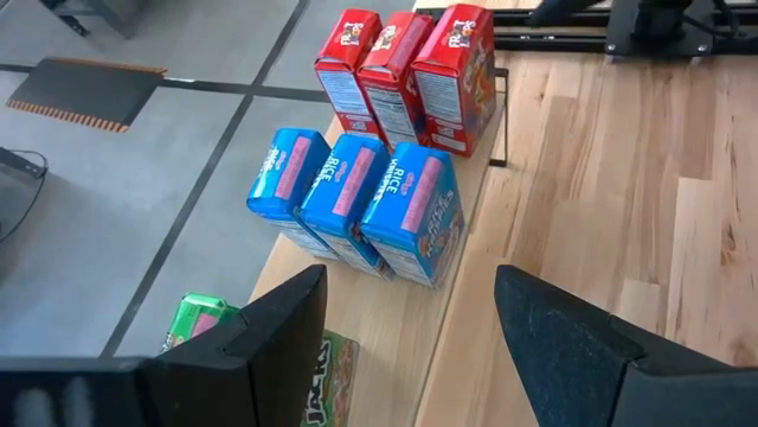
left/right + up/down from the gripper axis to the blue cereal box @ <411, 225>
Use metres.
right by 0.009 metres, down by 0.034 metres
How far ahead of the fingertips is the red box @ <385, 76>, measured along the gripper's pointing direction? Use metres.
0.236 metres
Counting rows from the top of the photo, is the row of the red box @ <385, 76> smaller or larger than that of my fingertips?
smaller
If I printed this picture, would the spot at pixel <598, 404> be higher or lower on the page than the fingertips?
lower
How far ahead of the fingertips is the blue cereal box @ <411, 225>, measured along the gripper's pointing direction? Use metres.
0.132 metres
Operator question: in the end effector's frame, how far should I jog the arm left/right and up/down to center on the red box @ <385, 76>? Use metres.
left by 0.008 metres, up by 0.056 metres
